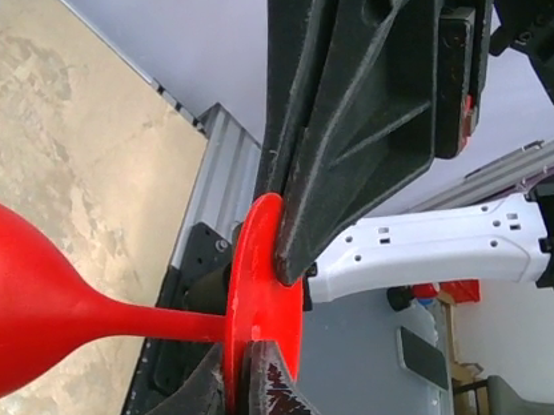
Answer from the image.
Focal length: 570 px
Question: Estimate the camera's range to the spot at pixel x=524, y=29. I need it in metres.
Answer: 0.260 metres.

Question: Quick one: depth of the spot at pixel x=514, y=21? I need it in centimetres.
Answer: 26.5 centimetres.

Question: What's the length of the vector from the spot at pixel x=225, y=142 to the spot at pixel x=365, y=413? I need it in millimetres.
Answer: 391 millimetres.

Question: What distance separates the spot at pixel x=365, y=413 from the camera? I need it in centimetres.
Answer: 72.0 centimetres.

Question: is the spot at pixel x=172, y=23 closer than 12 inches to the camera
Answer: No.

